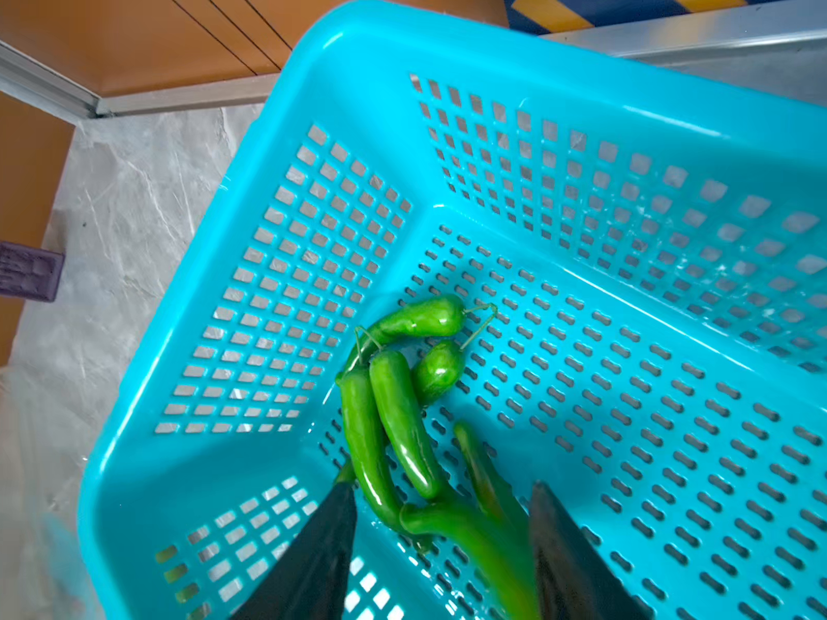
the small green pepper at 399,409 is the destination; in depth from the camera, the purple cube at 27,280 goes closer
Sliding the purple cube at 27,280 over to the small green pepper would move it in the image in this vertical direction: down.
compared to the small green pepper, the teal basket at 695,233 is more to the right in this shot.
